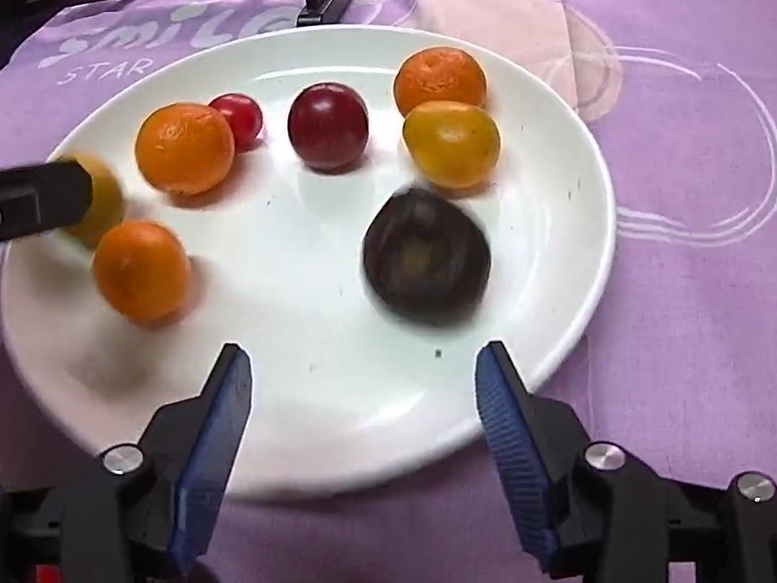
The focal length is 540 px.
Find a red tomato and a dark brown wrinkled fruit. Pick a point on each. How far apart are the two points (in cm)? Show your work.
Red tomato: at (328, 121), depth ≈ 22.9 cm
Dark brown wrinkled fruit: at (425, 251), depth ≈ 17.9 cm
Offset in the image plane ≈ 6.4 cm
Depth offset = 22.9 - 17.9 = 5.0 cm
Total distance = sqrt(offset in the image plane^2 + depth offset^2) = sqrt(6.4^2 + 5.0^2) = 8.1 cm
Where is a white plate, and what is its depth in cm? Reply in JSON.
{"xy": [362, 396], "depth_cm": 16.9}
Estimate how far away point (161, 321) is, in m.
0.196
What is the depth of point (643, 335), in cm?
16.9
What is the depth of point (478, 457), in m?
0.155
